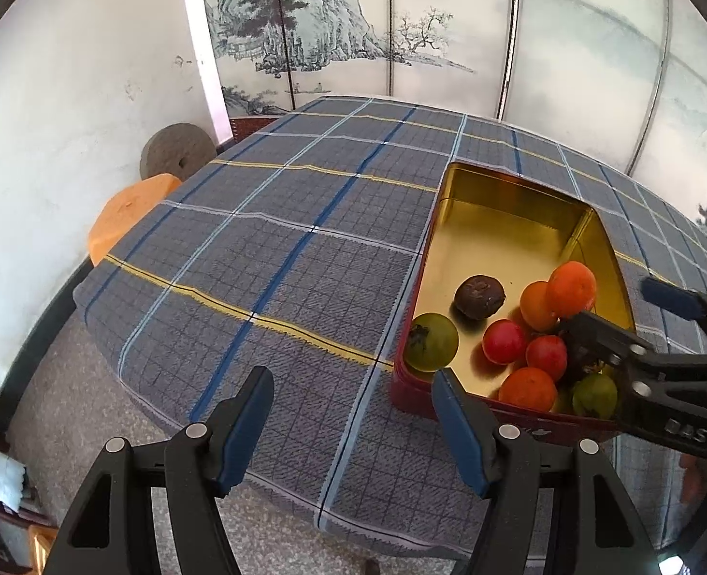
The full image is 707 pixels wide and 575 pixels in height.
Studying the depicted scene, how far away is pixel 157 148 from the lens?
1116 millimetres

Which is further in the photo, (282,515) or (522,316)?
(282,515)

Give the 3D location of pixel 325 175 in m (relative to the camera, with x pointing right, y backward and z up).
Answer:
(-0.034, -0.349, 0.139)

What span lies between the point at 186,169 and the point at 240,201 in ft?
4.35

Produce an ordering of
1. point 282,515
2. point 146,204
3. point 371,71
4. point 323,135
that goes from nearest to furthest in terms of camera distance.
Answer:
point 323,135
point 282,515
point 146,204
point 371,71

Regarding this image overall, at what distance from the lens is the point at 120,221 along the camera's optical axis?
1.967ft

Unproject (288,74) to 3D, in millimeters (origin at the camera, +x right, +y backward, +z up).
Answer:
(-300, -1114, 1001)

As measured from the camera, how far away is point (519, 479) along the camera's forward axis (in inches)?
2.04

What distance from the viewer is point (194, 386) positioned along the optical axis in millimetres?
186

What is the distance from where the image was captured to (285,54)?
102.7cm

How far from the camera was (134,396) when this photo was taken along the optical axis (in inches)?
7.33

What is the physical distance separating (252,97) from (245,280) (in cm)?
149.1

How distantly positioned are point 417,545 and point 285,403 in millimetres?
123

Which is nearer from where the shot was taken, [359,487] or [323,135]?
[359,487]

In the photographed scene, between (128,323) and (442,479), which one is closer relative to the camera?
(442,479)

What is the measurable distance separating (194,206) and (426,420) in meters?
0.35

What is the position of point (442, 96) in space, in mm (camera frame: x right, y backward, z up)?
(316, -865, 679)

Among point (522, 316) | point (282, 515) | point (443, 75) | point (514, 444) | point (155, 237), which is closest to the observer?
point (514, 444)

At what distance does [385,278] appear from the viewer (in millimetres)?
242

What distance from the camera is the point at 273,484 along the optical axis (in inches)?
5.87

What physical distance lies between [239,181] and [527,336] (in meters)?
0.37

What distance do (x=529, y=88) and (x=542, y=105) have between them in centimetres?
6.6

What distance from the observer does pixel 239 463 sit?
68mm
